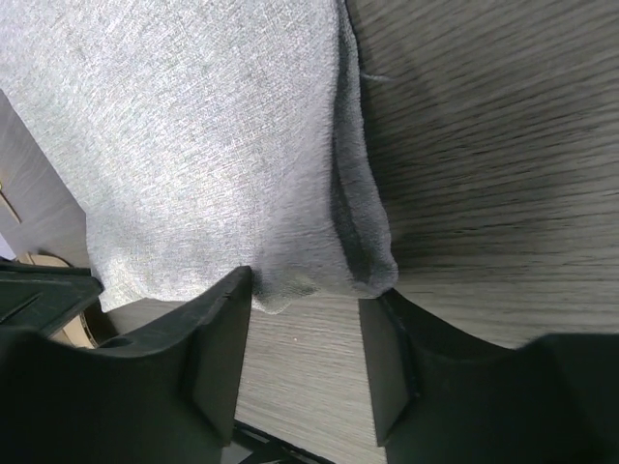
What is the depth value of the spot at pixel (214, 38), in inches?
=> 5.4
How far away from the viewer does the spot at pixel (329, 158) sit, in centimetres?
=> 11.6
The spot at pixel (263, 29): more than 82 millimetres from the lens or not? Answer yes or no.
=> yes
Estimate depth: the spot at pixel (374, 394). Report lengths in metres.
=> 0.110
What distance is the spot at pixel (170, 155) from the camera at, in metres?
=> 0.187
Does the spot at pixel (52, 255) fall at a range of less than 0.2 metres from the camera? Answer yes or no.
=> no
